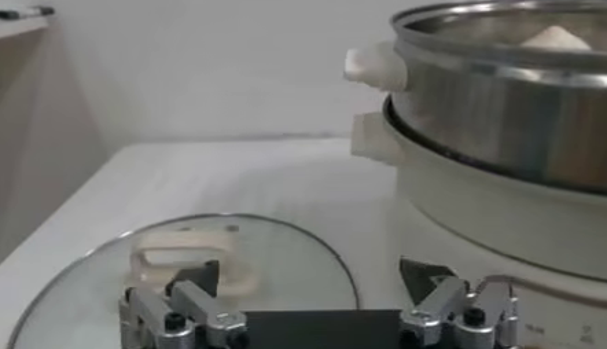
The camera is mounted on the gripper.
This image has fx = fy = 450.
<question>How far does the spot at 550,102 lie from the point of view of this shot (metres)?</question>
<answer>The spot at 550,102 sits about 0.231 m away.</answer>
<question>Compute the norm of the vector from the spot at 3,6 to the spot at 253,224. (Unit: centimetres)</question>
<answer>It's about 52.9 cm.</answer>
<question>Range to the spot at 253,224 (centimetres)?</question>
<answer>The camera is 49.1 cm from the spot at 253,224.</answer>
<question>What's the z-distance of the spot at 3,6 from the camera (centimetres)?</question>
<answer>Its depth is about 65.2 cm.</answer>
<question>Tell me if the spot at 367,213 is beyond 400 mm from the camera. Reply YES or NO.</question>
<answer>YES</answer>
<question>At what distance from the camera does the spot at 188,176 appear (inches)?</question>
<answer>The camera is 24.2 in from the spot at 188,176.</answer>
